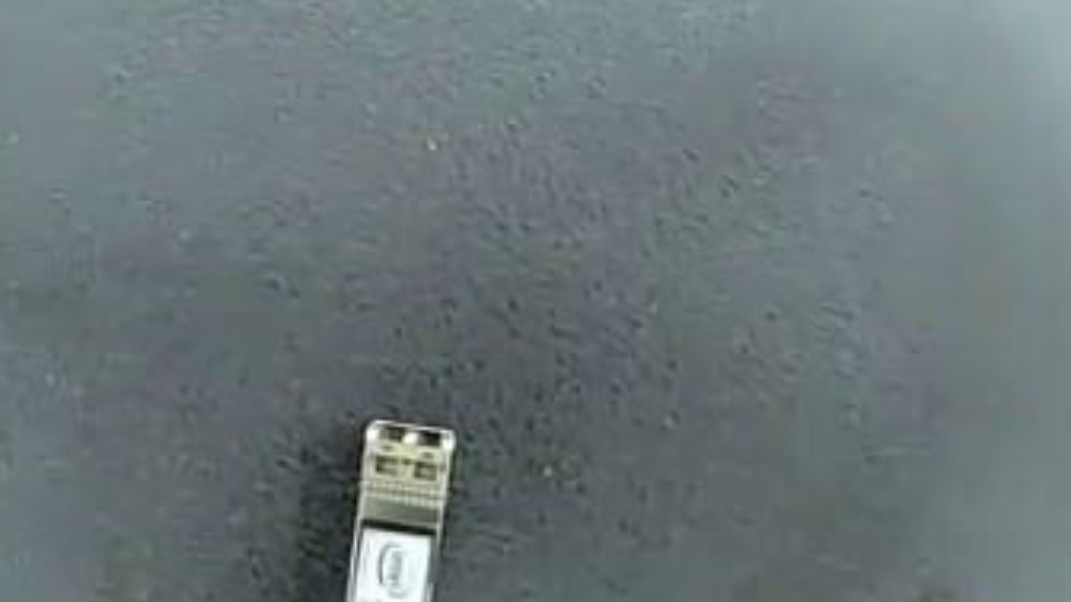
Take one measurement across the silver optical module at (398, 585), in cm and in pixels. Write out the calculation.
Actual size ≈ 1.3 cm
Edge pixels: (352, 580), (431, 590)
Size in pixels = √((431 - 352)² + (590 - 580)²) = 80 px
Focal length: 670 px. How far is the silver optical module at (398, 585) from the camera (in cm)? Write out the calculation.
Distance from the camera = focal length · actual size / size in pixels = 670 · 1.3 / 80 = 10.9 cm
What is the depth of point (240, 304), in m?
0.117
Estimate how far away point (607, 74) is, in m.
0.120
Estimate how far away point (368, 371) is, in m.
0.116
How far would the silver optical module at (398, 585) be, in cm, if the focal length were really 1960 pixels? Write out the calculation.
Distance from the camera = focal length · actual size / size in pixels = 1960 · 1.3 / 80 = 31.9 cm
